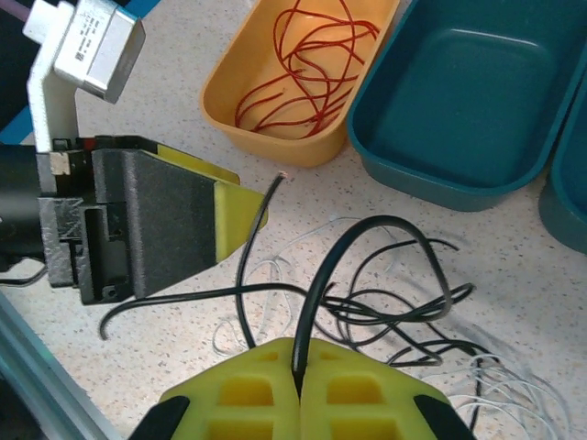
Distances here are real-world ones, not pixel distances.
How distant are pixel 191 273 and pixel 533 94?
0.386 metres

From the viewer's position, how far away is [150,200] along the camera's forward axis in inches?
5.38

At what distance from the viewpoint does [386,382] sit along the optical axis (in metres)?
0.067

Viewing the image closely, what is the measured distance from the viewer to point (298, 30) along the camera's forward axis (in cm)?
46.6

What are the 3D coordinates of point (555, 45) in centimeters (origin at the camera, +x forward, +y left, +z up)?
(36.2, -26.5, 18.2)

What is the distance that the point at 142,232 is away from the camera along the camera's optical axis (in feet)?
0.453

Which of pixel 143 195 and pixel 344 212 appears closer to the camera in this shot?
pixel 143 195

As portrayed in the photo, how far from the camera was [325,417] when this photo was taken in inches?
2.24

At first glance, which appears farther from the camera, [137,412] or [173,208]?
[137,412]

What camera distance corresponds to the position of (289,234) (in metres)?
0.367

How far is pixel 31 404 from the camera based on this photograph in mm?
349

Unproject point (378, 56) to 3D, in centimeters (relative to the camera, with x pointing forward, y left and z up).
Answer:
(35.6, -8.3, 16.7)

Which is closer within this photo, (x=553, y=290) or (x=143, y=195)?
(x=143, y=195)

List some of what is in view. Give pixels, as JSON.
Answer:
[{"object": "red cable", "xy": [302, 69]}]

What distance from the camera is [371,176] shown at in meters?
0.359

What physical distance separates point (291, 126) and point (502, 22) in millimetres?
253

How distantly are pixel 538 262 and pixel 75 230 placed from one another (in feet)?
1.117

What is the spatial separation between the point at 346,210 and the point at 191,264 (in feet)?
0.776
